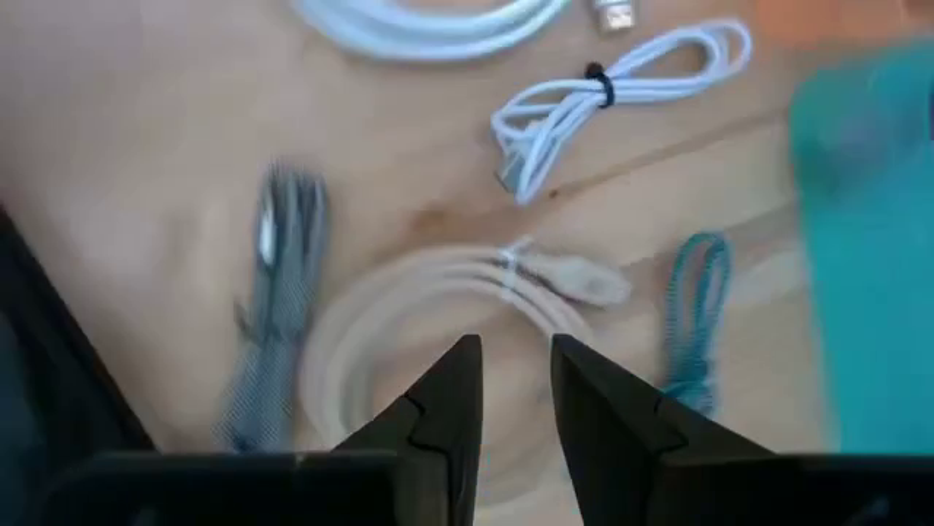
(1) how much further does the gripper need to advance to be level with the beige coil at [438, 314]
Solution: 0.099 m.
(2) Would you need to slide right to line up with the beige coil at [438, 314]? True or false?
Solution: False.
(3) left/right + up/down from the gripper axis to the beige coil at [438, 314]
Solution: 0.025 m left / 0.039 m down.
